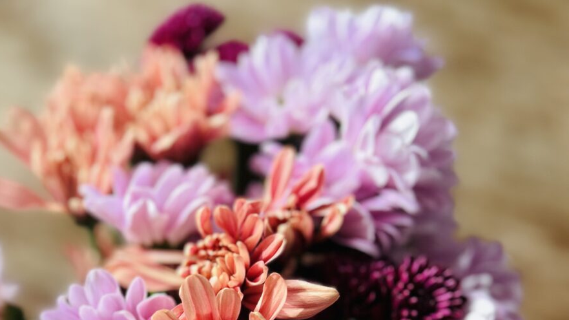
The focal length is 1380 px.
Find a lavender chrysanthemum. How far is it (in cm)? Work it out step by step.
Position in the image: (380, 158)
Edges: (365, 70), (396, 243)
Apparent span = sqrt((396 - 365)^2 + (243 - 70)^2) = 176 px
Physical span ≈ 6.4 cm
Depth = focal length * physical span / apparent span = 1380 * 6.4 / 176 = 50.2 cm
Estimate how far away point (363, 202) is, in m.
0.509
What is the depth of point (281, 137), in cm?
54.5
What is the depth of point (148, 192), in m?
0.502
